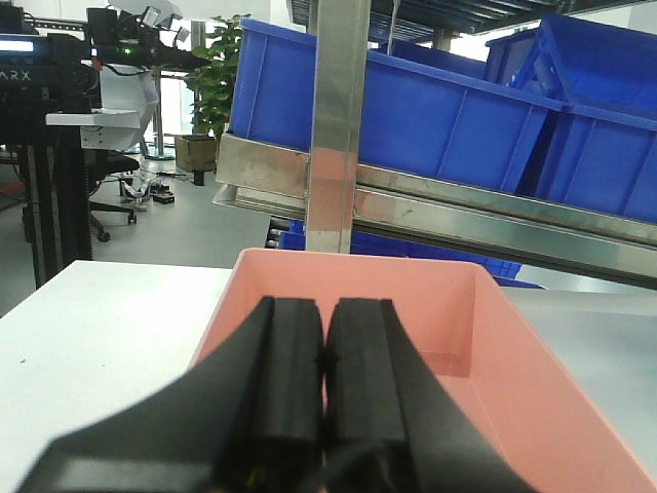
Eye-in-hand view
Prompt: What's the distance to point (613, 121) from the camera position?
Response: 73.7 cm.

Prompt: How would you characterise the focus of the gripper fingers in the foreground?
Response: Blurred and out of focus.

Prompt: closest to cam between point (369, 84) and point (365, 404)?
Response: Point (365, 404).

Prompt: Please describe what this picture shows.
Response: A dark gripper extends over an empty salmon-pink bin on a white surface, with blue bins on a metal rack and an office chair in the background.

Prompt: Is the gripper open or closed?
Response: The gripper appears to be closed, as its two fingers are nearly touching.

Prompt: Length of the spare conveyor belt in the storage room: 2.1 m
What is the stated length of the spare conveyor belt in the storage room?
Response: The spare conveyor belt is stated to be 2.1 m long.

Prompt: Need depth of the pink tub located at (492, 348) from the camera.
Response: 46.2 cm.

